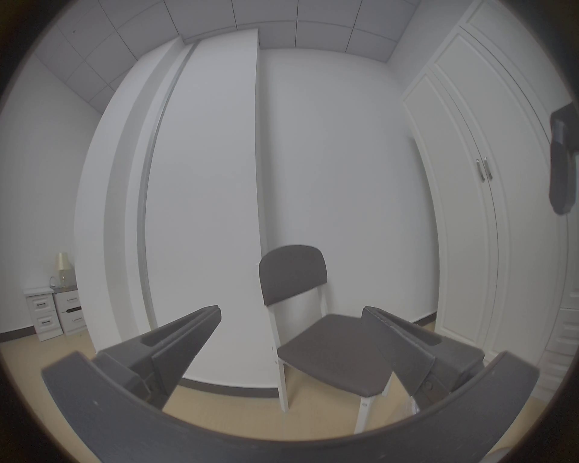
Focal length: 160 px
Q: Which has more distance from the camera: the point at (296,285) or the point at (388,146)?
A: point at (388,146)
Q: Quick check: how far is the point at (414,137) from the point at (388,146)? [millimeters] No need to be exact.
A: 228
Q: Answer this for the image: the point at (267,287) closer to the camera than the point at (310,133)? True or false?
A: True
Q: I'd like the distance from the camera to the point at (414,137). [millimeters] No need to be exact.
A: 790
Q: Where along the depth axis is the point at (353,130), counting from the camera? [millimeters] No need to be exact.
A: 990
